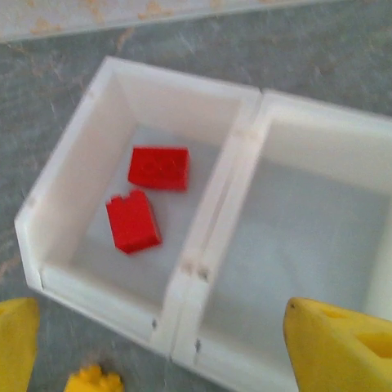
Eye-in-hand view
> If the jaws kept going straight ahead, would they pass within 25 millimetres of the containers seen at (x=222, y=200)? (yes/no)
no
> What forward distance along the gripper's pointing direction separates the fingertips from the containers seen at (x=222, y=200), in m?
0.098
